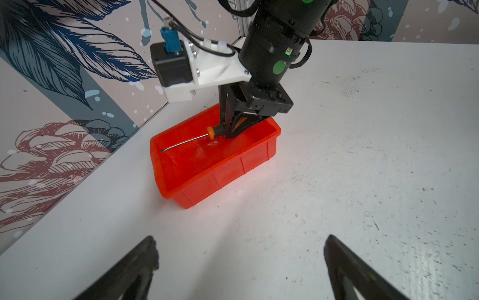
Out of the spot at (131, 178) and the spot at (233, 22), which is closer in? The spot at (131, 178).
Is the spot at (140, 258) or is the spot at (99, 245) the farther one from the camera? The spot at (99, 245).
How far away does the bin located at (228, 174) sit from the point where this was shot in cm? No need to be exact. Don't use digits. Twenty-seven centimetres.
